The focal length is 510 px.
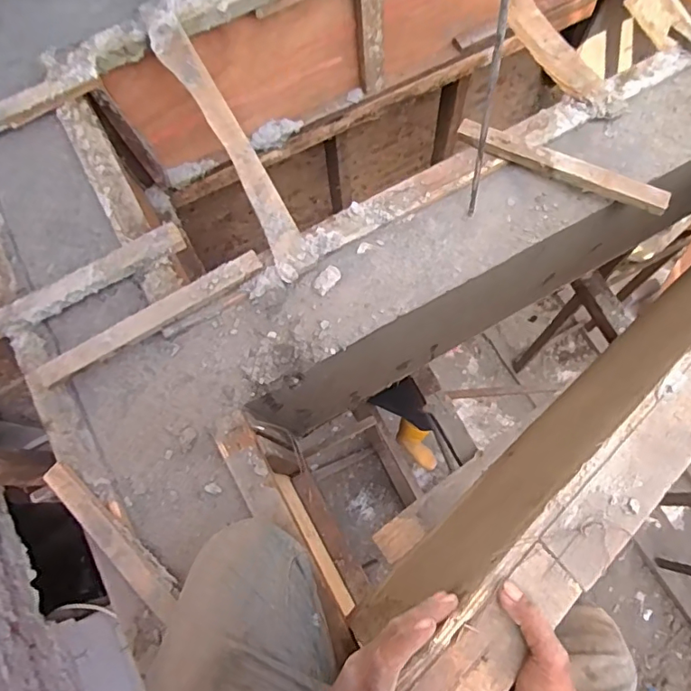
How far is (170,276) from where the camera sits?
837 millimetres

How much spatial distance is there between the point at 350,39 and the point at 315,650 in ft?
4.013

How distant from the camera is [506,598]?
15.46 inches

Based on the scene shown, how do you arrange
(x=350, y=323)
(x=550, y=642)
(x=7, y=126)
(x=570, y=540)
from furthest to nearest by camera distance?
(x=7, y=126)
(x=350, y=323)
(x=570, y=540)
(x=550, y=642)

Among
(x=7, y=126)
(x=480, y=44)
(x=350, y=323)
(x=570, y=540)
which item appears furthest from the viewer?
(x=480, y=44)

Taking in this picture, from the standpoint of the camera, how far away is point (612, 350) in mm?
901

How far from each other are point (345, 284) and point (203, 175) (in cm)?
71.8

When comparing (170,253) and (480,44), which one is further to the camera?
(480,44)

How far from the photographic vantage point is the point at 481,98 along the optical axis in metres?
1.909

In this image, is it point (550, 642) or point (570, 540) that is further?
point (570, 540)

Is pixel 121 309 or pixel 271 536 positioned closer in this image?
pixel 271 536

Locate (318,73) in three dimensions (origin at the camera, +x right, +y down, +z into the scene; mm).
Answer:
(-57, -648, 1243)

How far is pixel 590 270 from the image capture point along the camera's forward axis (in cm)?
116.2

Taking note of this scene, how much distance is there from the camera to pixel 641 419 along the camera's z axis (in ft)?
1.542

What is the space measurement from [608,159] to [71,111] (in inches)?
36.27

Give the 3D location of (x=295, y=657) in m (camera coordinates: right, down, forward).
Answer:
(-0.047, 0.313, 0.513)

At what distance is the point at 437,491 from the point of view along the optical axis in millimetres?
1070

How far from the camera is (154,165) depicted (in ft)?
4.094

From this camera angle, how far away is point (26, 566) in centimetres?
198.5

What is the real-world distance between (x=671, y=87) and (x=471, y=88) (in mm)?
1176

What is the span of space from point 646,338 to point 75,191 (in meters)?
1.007

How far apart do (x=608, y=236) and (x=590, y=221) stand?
191 millimetres

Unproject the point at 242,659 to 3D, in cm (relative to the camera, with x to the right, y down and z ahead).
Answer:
(-9.7, 30.7, 50.5)
